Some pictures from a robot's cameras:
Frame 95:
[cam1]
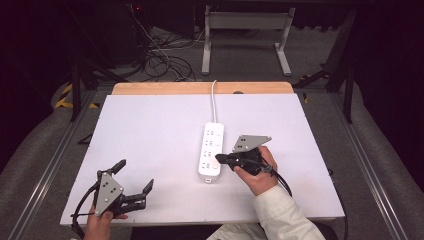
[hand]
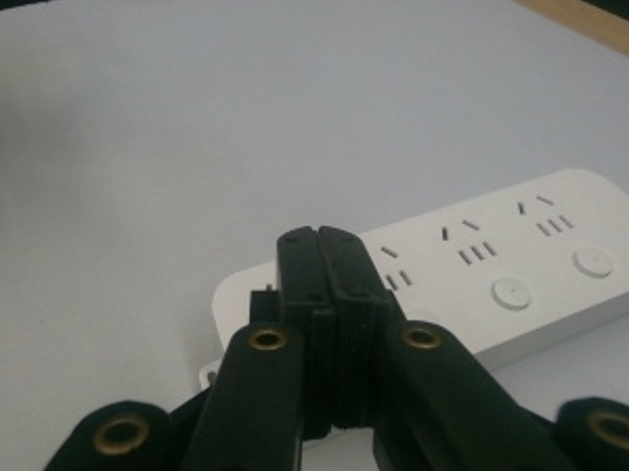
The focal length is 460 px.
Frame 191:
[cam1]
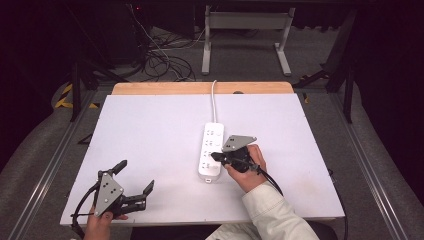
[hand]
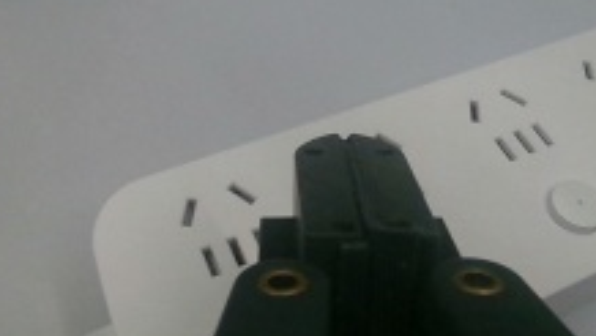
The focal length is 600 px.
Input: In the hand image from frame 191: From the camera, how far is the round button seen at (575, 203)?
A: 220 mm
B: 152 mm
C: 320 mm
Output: B
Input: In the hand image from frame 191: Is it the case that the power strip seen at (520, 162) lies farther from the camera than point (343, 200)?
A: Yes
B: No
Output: A
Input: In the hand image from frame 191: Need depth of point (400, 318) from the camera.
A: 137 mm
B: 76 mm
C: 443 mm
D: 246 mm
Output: B
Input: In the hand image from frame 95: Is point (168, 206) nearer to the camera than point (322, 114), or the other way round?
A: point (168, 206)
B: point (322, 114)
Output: A
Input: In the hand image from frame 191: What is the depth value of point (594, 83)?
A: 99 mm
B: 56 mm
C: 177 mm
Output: C
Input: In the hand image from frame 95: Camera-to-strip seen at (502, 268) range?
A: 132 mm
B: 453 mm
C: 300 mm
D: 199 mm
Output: D
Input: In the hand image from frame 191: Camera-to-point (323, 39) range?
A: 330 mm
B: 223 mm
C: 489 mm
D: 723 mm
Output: B
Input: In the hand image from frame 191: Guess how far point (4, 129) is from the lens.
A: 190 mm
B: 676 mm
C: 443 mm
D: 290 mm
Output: A
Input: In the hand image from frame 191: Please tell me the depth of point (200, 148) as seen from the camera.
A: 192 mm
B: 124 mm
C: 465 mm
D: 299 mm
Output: A
